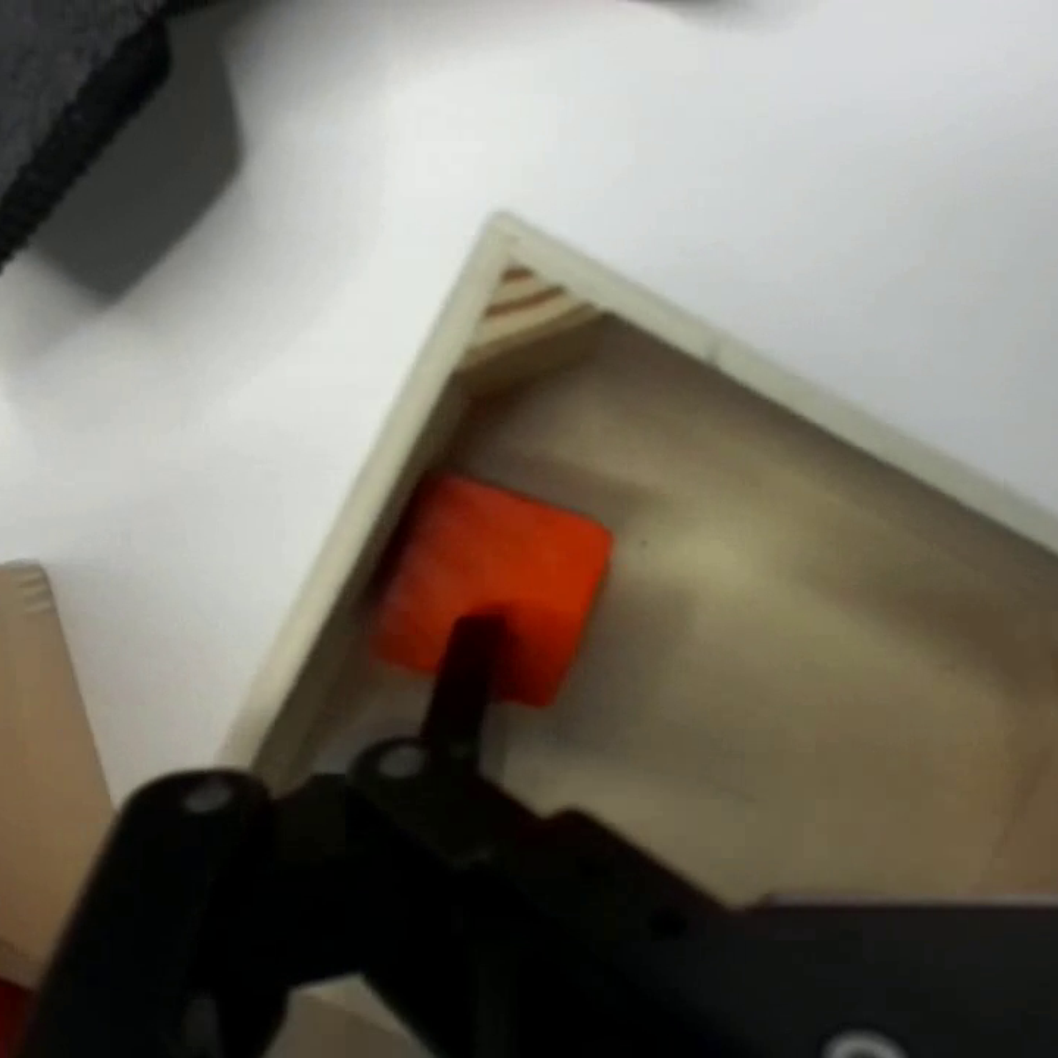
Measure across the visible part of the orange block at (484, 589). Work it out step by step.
True size ≈ 3.2 cm
Edge pixels: (395, 558), (585, 624)
Apparent size = √((585 − 395)² + (624 − 558)²) = 201 px
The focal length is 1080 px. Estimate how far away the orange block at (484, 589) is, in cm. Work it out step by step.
Distance = focal length × true size / apparent size = 1080 × 3.2 / 201 = 17.2 cm
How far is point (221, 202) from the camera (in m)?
0.187
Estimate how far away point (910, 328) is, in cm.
19.5
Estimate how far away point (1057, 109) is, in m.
0.193
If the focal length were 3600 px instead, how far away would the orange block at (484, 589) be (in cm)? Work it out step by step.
Distance = focal length × true size / apparent size = 3600 × 3.2 / 201 = 57.3 cm
